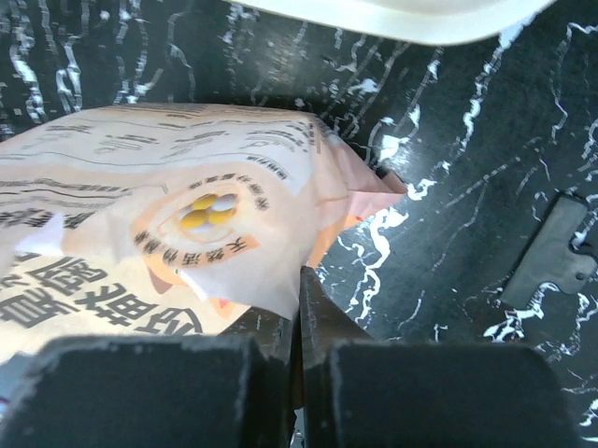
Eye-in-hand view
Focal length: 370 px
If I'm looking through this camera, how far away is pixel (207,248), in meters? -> 0.124 m
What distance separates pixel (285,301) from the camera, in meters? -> 0.105 m
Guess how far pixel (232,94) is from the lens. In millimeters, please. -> 310 mm
